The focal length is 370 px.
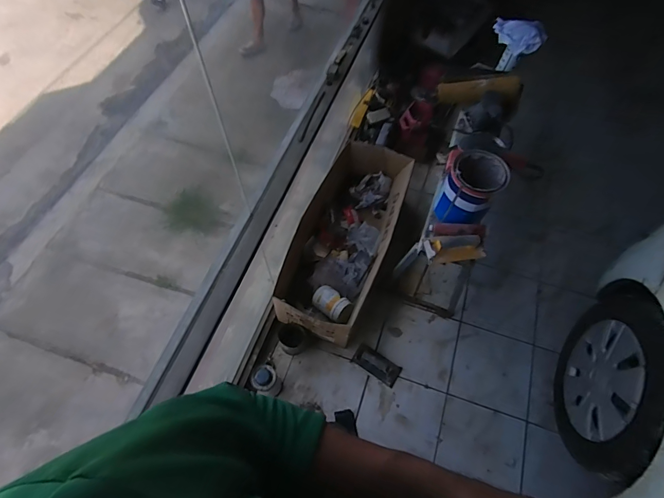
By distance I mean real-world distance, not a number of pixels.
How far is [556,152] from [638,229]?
2.040ft

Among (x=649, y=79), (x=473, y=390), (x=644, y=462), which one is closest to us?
(x=644, y=462)

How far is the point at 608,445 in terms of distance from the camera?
1049mm

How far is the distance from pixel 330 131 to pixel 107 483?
1900 mm

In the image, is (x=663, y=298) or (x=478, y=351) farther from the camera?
(x=478, y=351)

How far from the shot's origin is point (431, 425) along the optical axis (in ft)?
4.470

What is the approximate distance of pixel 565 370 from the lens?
137.2 centimetres

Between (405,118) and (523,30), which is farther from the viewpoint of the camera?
(405,118)

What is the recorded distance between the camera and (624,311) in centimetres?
118.4

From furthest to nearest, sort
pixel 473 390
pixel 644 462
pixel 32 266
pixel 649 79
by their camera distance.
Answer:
pixel 32 266, pixel 649 79, pixel 473 390, pixel 644 462

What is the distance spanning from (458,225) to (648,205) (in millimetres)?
1192

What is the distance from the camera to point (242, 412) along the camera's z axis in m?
0.341

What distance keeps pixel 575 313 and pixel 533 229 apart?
475 millimetres

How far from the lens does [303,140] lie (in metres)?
1.204

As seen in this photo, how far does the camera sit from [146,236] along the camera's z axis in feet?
7.540

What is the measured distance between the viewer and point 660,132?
5.806 ft

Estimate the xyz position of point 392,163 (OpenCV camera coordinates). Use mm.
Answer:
(274, -387, 1703)

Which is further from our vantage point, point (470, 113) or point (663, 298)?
point (470, 113)

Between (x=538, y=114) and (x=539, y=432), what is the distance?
1747 millimetres

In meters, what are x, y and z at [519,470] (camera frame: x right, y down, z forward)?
(0.656, 0.775, 1.288)

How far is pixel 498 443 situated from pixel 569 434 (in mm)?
233

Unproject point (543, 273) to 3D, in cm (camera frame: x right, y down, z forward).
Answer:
(96.5, 11.1, 169.8)

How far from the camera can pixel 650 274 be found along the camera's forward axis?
42.45 inches
